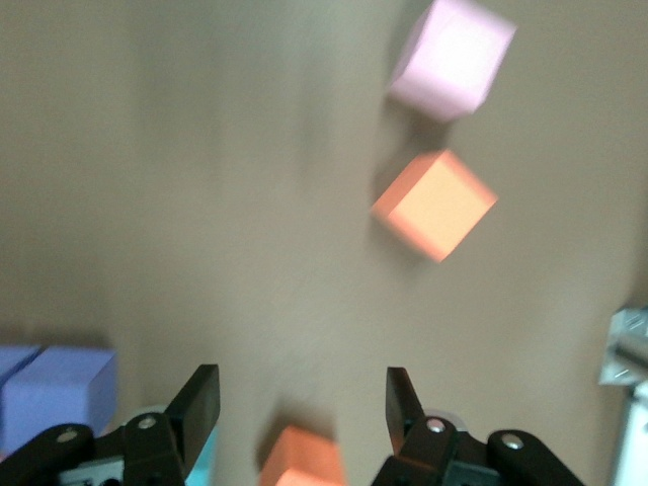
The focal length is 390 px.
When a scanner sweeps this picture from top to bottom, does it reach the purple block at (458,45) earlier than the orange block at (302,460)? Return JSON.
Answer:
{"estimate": "yes"}
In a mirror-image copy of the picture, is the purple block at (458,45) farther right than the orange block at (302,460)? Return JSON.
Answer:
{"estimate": "no"}
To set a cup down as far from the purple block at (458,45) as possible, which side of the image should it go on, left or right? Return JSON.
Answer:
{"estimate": "left"}
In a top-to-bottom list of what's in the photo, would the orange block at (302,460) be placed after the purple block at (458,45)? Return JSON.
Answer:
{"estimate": "yes"}
